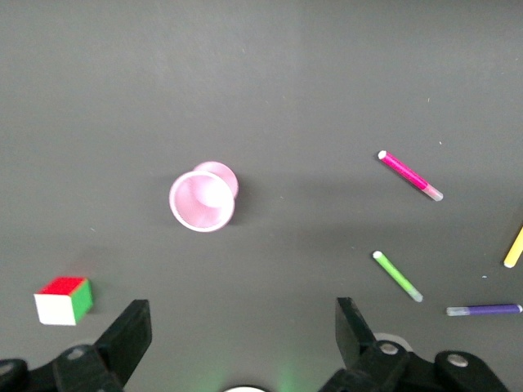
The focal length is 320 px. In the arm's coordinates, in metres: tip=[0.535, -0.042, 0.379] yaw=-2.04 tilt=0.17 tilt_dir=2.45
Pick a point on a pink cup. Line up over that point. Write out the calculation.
Pink cup: pixel (202, 195)
Spot straight below the gripper: (266, 178)
Offset right in the image: about -0.109 m
Offset up in the image: about -0.027 m
Image right, in the arm's axes = (cos(yaw), sin(yaw)) = (cos(-2.04), sin(-2.04)) = (-0.452, -0.892)
Image up, in the arm's axes = (-sin(yaw), cos(yaw)) = (0.892, -0.452)
Move = offset right * image right + offset up * image up = -0.109 * (-0.452, -0.892) + (-0.027) * (0.892, -0.452) = (0.025, 0.109) m
Target = tip + move = (0.535, -0.042) + (0.025, 0.109) = (0.560, 0.067) m
Length of the move = sqrt(0.025^2 + 0.109^2) = 0.112 m
Lined up already (within 0.02 m)? 0.112 >= 0.02, so no
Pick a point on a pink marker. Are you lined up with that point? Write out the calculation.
Pink marker: pixel (386, 157)
Spot straight below the gripper: (266, 178)
Offset right in the image: about 0.195 m
Offset up in the image: about 0.036 m
Image right, in the arm's axes = (cos(yaw), sin(yaw)) = (cos(-2.04), sin(-2.04)) = (-0.452, -0.892)
Image up, in the arm's axes = (-sin(yaw), cos(yaw)) = (0.892, -0.452)
Move = offset right * image right + offset up * image up = 0.195 * (-0.452, -0.892) + 0.036 * (0.892, -0.452) = (-0.056, -0.190) m
Target = tip + move = (0.535, -0.042) + (-0.056, -0.190) = (0.479, -0.232) m
Length of the move = sqrt((-0.056)^2 + (-0.190)^2) = 0.198 m
Lined up (within 0.02 m)? 0.198 >= 0.02, so no
